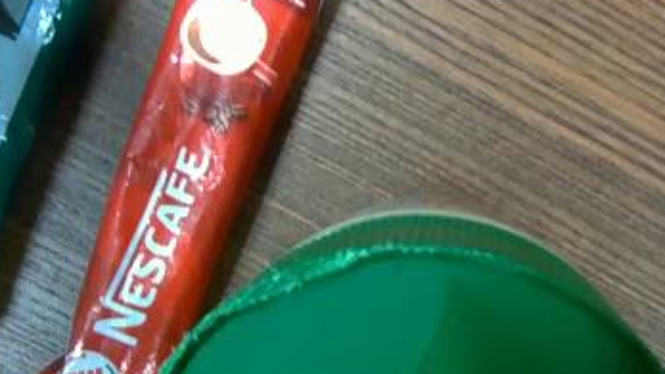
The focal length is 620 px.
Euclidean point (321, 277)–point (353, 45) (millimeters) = 91
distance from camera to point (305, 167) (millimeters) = 150
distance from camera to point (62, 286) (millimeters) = 162
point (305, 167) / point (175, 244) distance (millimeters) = 34
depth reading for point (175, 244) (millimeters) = 144
